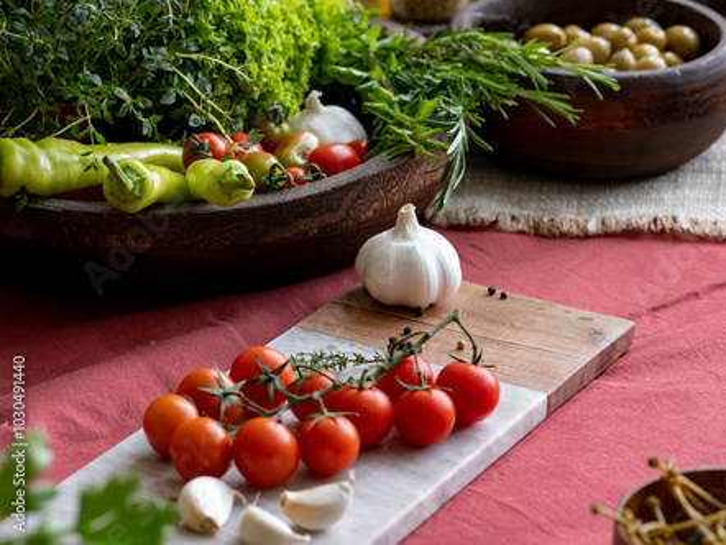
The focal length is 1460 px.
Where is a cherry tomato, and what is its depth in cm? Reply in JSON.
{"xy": [265, 452], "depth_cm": 66.3}
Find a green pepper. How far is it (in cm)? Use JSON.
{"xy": [142, 184], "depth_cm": 79.2}
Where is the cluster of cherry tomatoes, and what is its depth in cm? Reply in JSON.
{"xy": [321, 419], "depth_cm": 67.5}
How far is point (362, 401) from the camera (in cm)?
69.5
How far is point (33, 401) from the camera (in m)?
0.75
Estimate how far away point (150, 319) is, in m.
0.83
